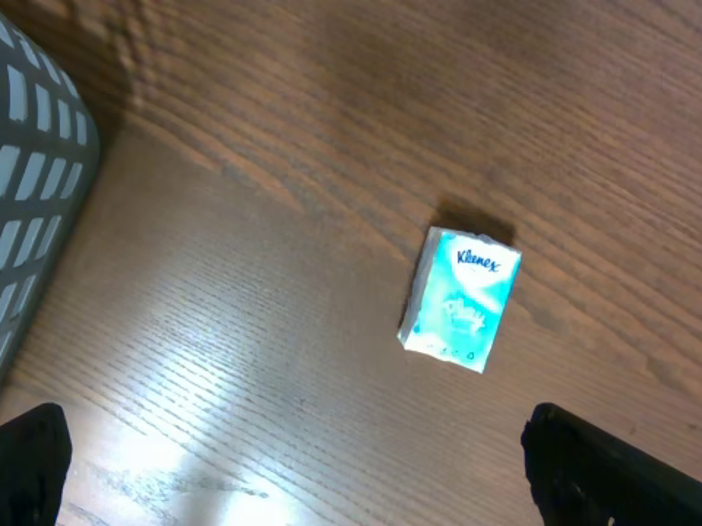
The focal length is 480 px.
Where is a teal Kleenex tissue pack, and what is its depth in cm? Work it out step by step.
Pixel: (468, 265)
Endpoints: (439, 358), (477, 235)
Apparent span = √((477 − 439)² + (358 − 235)²) = 129 px
True span ≈ 7.4 cm
Distance from the camera = focal length × true span / apparent span = 480 × 7.4 / 129 = 27.5 cm
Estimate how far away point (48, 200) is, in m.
0.237
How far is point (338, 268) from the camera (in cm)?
30.5
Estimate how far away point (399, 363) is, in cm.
31.0
